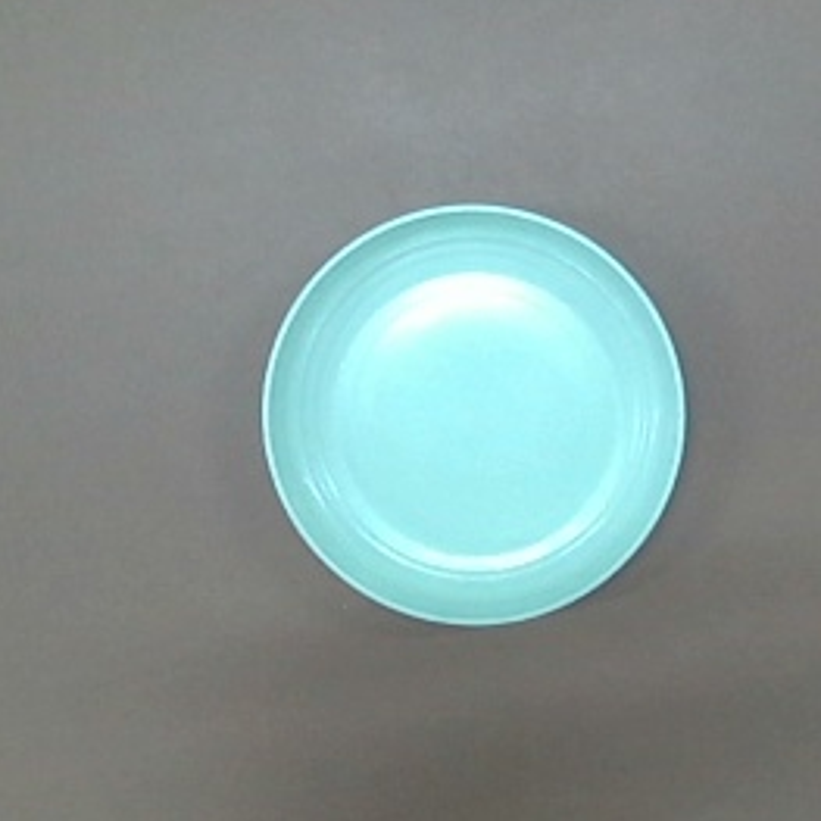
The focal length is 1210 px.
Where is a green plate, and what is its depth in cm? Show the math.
Location: (469, 373)
Opposite edges: (325, 267), (621, 563)
Size in pixels = √((621 − 325)² + (563 − 267)²) = 419 px
Real size ≈ 19.7 cm
Depth = focal length × real size ÷ size in pixels = 1210 × 19.7 ÷ 419 = 56.9 cm
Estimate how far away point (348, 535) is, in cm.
58.3
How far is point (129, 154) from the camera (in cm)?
57.6
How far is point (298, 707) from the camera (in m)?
0.609
